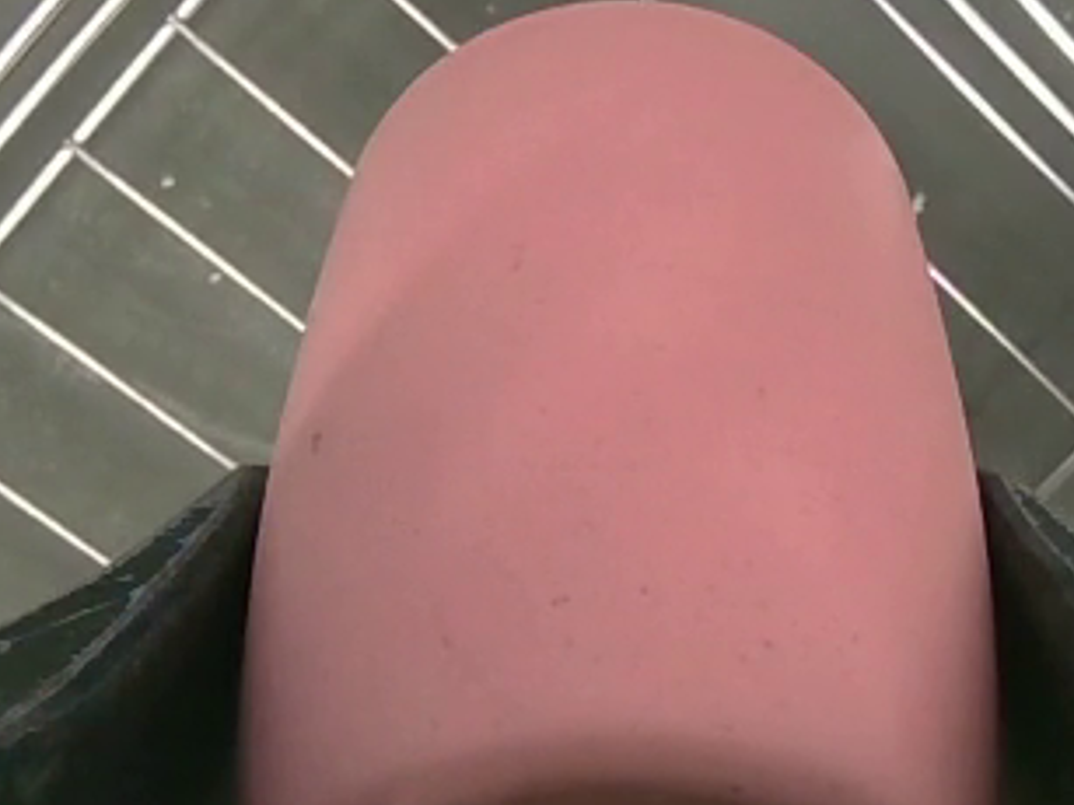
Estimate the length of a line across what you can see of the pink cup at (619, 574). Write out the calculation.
True size ≈ 5.8 cm
Edges: (257, 574), (984, 574)
Size in pixels = 984 − 257 = 727 px
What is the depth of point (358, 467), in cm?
10.5
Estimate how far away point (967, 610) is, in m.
0.11
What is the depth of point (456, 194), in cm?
12.4
